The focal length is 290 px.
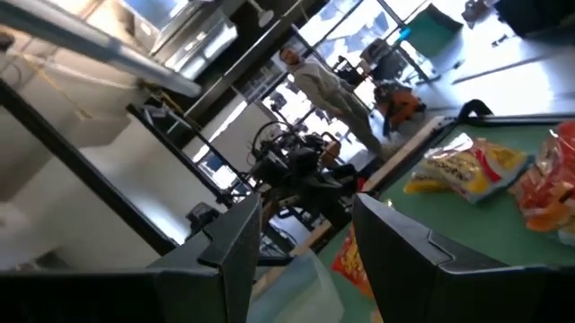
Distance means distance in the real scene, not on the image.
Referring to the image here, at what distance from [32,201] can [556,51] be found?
4355 millimetres

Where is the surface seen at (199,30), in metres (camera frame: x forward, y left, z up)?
(3.427, 1.031, 1.561)

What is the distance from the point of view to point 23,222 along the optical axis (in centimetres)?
238.8

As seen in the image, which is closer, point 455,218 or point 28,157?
point 455,218

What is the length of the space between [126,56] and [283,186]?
8.828 ft

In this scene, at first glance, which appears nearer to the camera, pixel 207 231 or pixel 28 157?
pixel 207 231

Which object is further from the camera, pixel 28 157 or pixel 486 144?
pixel 28 157

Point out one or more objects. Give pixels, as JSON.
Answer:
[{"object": "person", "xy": [332, 85]}]

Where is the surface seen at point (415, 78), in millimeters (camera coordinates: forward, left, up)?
(3310, -1472, 963)

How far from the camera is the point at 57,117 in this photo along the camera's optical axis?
8.994 ft

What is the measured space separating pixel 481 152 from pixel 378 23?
11.683 feet

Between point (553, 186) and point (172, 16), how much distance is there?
3208 mm

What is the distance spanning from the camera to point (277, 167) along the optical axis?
0.62 metres

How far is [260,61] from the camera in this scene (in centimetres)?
381.9

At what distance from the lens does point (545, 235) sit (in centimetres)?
33.4

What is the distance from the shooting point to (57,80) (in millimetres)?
2737

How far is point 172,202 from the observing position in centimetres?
276.2

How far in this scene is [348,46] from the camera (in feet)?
11.68
